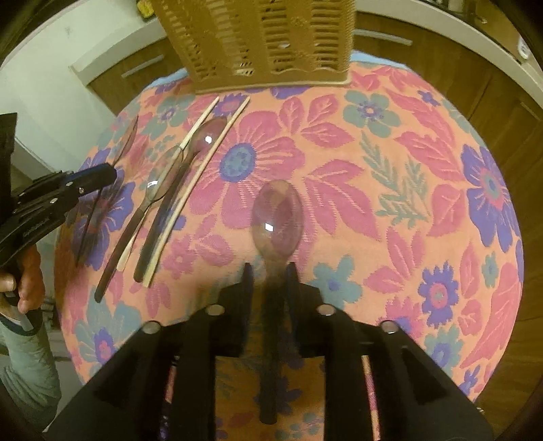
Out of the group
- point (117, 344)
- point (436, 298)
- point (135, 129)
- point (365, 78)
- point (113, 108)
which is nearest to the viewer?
point (436, 298)

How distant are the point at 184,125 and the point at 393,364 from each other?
0.808 feet

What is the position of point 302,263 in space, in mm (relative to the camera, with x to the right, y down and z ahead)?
(20, 27, 129)

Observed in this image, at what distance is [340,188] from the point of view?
14.2 centimetres

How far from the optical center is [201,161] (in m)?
0.17

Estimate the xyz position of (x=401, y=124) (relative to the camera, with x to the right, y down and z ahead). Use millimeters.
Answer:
(124, -91, 153)

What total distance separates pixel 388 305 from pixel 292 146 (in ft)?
0.45

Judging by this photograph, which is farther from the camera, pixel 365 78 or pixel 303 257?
pixel 365 78

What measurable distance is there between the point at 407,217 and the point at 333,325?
10.3 centimetres

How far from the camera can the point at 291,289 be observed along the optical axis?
0.09 metres

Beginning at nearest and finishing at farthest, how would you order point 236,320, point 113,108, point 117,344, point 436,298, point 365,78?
point 236,320 < point 436,298 < point 117,344 < point 365,78 < point 113,108

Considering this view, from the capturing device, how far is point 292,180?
0.15 meters

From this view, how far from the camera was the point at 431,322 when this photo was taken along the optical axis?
99 mm

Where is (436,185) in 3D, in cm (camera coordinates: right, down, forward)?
(13.7, -3.0, 13.0)

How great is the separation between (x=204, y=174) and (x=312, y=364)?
163mm

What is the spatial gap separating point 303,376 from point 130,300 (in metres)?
0.15

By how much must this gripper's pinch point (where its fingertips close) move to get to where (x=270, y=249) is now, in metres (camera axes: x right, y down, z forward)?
(-0.001, -0.019, 0.001)

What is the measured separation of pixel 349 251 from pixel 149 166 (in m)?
0.20

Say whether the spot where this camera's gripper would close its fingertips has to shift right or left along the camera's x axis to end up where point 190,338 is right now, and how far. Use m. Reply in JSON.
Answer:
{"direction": "left", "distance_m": 0.029}

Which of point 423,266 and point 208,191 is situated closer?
point 423,266

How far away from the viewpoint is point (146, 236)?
0.15 metres

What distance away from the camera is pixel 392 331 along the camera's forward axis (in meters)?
0.06

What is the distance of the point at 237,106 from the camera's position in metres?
0.19

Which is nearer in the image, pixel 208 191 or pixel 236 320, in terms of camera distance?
pixel 236 320

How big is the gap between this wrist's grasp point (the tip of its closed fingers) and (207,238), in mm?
54

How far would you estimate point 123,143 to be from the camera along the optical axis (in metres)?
0.21

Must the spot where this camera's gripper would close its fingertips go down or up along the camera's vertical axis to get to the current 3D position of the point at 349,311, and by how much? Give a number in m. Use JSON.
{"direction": "down", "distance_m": 0.019}
